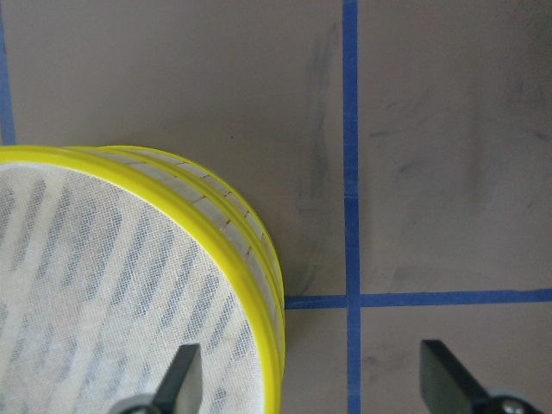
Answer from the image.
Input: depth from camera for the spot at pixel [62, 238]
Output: Looking through the camera, the spot at pixel [62, 238] is about 0.202 meters away.
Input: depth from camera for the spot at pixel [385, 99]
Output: Looking through the camera, the spot at pixel [385, 99] is about 0.272 meters away.
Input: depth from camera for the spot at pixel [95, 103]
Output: Looking through the camera, the spot at pixel [95, 103] is about 0.278 meters away.
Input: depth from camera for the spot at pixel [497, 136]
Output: Looking through the camera, the spot at pixel [497, 136] is about 0.273 meters away.
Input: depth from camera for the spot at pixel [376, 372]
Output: Looking through the camera, the spot at pixel [376, 372] is about 0.300 meters away.
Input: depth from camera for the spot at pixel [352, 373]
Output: Looking through the camera, the spot at pixel [352, 373] is about 0.301 meters away.
